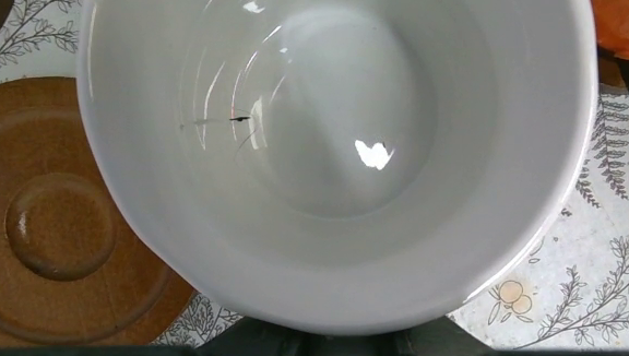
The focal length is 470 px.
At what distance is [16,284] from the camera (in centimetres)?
18.5

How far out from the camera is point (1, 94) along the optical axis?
0.598ft

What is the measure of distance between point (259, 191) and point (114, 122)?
0.115ft

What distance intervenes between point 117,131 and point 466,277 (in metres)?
0.07

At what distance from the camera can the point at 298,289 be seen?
0.285 ft

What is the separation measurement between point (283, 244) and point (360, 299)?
2.1 cm

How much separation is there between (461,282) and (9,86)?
177mm

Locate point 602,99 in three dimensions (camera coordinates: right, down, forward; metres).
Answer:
(0.118, -0.032, 0.183)

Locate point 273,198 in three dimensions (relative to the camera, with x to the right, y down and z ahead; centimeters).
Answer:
(-0.9, 0.5, 11.3)

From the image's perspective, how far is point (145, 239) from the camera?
0.283ft

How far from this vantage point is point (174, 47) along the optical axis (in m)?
0.10

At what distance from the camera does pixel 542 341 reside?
0.19m

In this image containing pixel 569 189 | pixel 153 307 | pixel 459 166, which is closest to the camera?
pixel 569 189

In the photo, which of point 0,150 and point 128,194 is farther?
point 0,150

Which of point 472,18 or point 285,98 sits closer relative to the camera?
point 472,18

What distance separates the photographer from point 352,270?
0.09 metres

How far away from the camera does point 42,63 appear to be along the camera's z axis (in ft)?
0.63

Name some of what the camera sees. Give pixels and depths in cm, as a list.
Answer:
- white cup (336, 129): 11.7 cm
- empty brown coaster (14, 233): 18.6 cm
